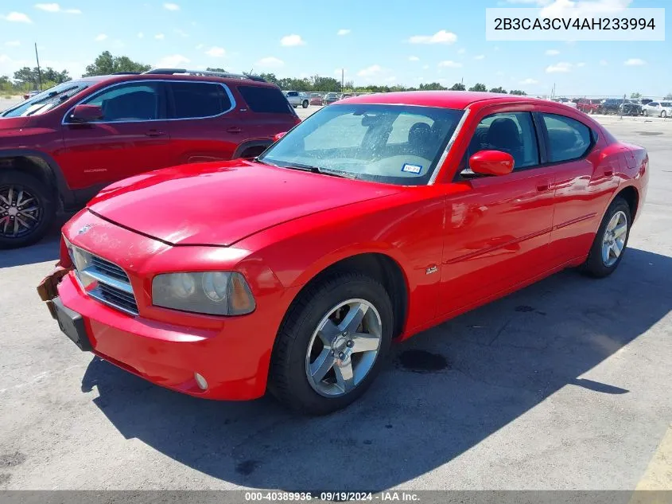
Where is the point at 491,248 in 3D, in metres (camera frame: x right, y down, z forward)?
(1.02, -0.02, 3.64)

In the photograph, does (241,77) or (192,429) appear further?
(241,77)

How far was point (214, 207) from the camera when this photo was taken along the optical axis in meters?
2.90

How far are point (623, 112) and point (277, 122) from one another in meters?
43.8

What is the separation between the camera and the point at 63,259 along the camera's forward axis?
3.29 m

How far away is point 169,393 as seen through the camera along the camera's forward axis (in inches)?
124

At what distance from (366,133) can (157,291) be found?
77.0 inches

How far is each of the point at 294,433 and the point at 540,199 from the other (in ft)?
7.99

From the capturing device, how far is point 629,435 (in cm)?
289

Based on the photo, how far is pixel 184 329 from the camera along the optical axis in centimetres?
247

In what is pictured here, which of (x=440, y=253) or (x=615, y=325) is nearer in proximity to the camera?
(x=440, y=253)

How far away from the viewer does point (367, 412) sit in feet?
9.87

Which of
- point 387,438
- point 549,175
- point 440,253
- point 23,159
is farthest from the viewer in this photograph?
point 23,159

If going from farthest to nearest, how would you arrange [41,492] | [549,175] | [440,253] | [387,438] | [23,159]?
[23,159], [549,175], [440,253], [387,438], [41,492]

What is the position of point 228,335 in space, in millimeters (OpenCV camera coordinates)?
(-473, 368, 2439)

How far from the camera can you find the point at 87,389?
10.4 ft

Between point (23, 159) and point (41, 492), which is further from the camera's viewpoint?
point (23, 159)

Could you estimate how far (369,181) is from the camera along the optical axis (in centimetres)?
336

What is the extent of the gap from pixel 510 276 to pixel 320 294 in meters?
1.81

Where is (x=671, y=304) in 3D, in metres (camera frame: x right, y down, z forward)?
(2.87, 0.45, 4.74)

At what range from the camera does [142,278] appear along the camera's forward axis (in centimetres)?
252

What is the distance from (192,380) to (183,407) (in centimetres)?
60

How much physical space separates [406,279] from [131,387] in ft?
5.59
